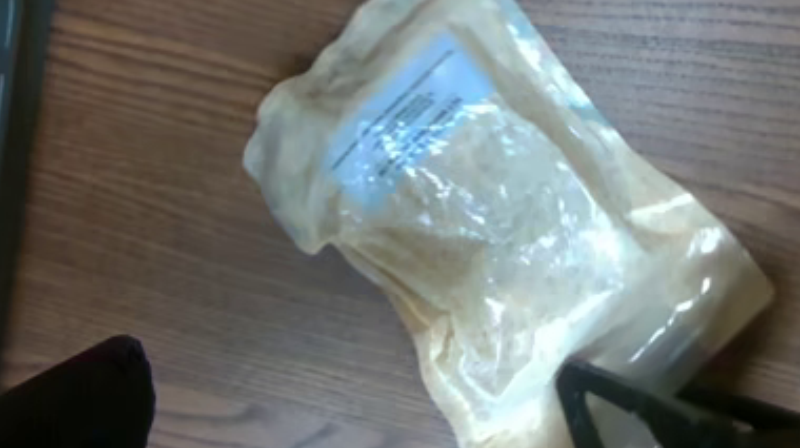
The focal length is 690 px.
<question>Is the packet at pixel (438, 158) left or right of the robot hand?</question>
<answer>Left.</answer>
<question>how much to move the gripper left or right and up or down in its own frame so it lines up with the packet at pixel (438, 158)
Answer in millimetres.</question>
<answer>Left by 27mm, down by 69mm.</answer>
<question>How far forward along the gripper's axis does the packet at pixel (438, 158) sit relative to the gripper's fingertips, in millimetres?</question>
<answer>Approximately 196mm.</answer>
